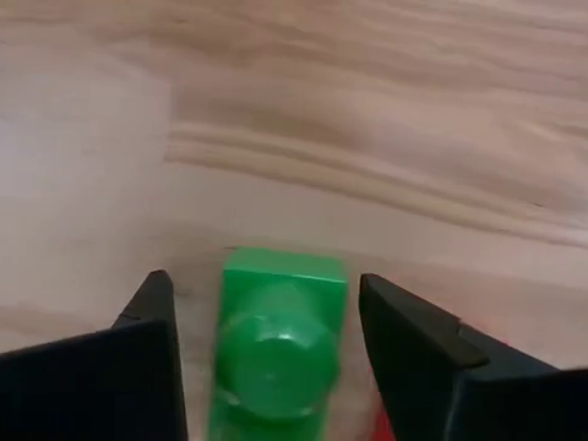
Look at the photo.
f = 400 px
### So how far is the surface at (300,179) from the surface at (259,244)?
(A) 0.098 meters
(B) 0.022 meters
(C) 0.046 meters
B

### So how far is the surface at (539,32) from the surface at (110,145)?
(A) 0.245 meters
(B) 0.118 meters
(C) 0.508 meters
B

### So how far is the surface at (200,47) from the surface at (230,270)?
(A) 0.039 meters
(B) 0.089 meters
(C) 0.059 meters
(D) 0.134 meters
C

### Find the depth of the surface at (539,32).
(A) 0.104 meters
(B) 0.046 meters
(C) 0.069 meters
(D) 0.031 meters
A

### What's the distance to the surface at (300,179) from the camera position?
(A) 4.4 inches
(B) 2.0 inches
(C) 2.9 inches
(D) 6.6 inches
A

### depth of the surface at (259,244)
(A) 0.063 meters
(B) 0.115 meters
B

